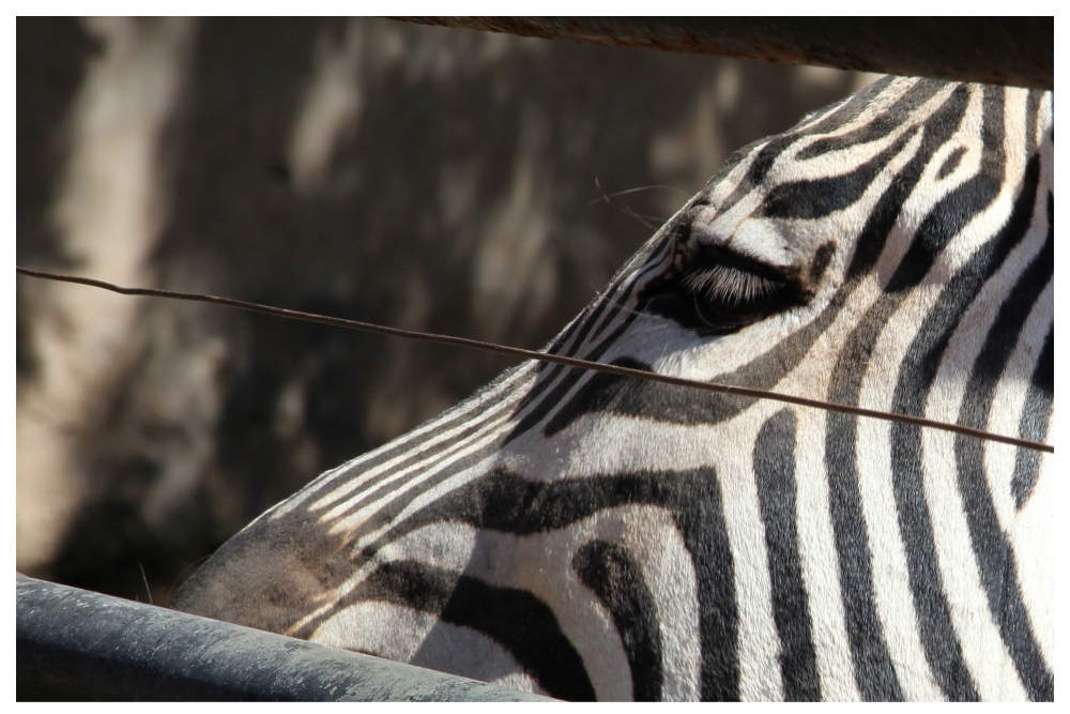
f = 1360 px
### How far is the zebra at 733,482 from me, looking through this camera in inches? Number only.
29.3

